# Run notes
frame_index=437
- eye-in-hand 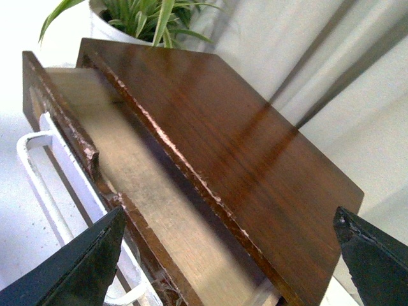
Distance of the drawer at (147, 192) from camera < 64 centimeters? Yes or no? Yes
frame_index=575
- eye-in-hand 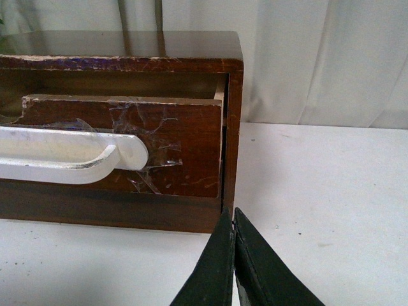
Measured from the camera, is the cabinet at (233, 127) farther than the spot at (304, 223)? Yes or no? No
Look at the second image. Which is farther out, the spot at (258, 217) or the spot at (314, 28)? The spot at (314, 28) is more distant.
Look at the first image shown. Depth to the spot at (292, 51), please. 46.1 centimeters.
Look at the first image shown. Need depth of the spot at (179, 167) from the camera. Approximately 23.3 centimeters.
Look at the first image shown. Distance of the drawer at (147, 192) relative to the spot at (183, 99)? approx 12.0 centimeters
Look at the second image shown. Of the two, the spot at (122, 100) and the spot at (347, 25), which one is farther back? The spot at (347, 25) is farther.
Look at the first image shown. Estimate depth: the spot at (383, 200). I'd estimate 42.8 centimeters.
